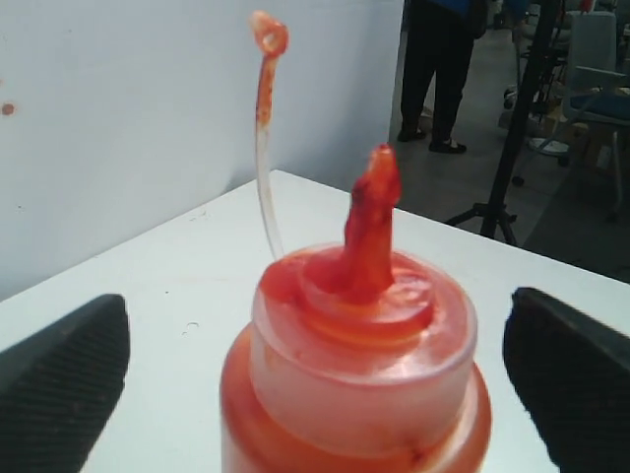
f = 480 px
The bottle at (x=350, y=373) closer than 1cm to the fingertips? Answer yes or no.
No.
